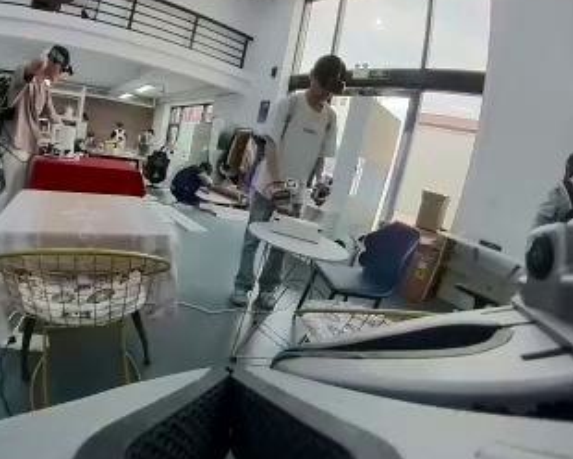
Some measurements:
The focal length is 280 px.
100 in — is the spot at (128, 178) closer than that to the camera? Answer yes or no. yes
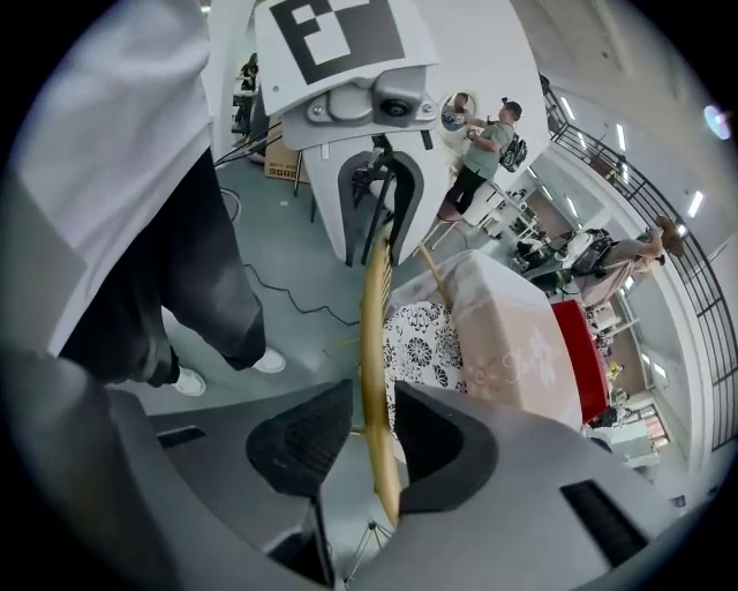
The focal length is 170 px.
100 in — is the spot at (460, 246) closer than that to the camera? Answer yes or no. yes
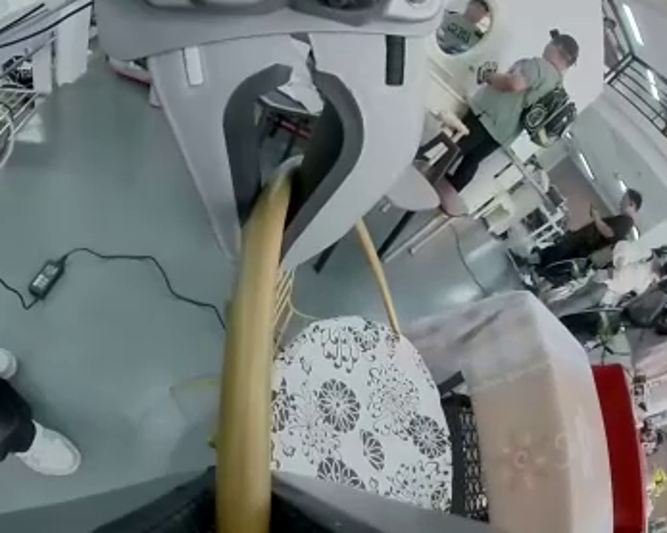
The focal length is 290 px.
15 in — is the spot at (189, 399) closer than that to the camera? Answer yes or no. no
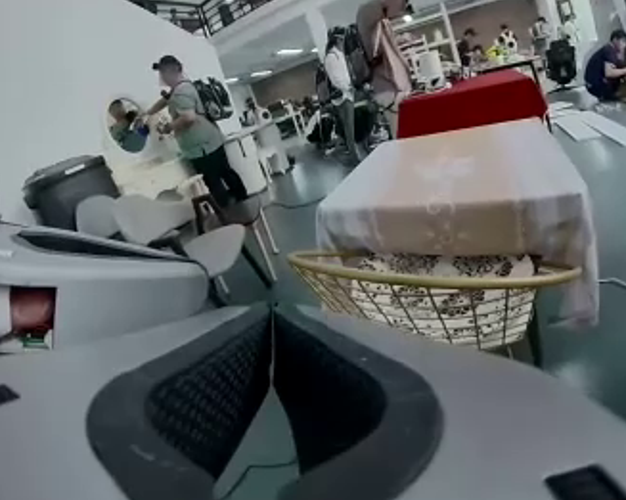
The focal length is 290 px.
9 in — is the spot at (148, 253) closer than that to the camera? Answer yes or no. yes
